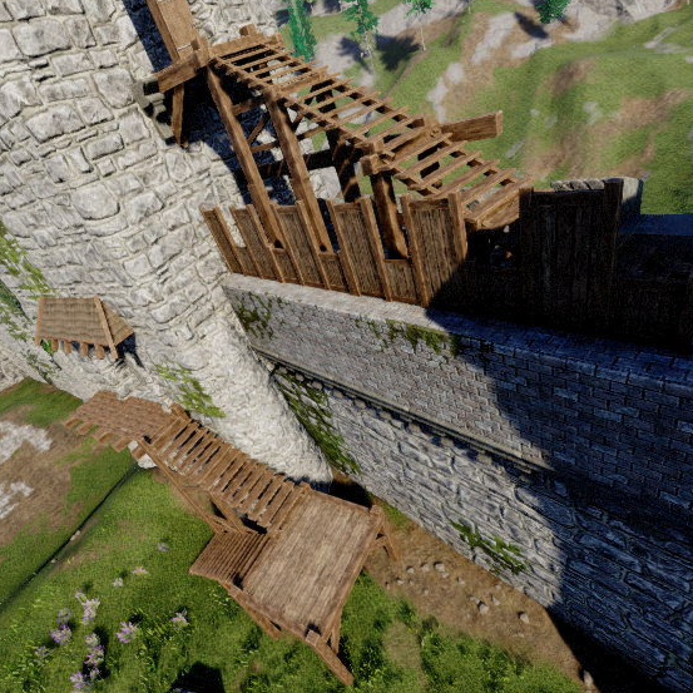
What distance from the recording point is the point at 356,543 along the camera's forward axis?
12.0m

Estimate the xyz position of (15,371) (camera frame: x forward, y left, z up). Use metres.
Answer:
(36.00, 30.56, -2.38)

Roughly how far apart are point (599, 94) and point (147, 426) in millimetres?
63026

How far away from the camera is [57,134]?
9148mm

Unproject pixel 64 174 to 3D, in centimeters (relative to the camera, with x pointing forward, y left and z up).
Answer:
(952, 671, 405)

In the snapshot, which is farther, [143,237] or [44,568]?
[44,568]

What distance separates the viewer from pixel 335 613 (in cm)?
1051

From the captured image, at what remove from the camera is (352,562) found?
1151 centimetres

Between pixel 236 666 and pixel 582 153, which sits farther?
pixel 582 153

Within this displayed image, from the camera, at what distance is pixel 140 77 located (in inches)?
413

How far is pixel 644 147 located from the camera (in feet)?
153

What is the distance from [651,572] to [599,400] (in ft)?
15.7

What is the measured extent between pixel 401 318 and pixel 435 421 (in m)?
2.57

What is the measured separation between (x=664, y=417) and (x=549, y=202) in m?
3.17

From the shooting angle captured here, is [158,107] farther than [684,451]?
Yes

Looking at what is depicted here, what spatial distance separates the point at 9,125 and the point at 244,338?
805cm

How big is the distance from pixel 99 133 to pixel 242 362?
7152mm

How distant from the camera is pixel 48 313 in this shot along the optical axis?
14.8 metres

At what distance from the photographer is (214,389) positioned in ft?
43.5

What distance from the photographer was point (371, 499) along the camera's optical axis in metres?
16.1

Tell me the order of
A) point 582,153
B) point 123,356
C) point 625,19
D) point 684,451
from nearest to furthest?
point 684,451
point 123,356
point 582,153
point 625,19

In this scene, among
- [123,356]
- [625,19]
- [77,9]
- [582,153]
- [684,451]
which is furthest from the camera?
[625,19]

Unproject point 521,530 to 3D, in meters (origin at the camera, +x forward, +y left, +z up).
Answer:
(10.16, -4.46, -4.72)
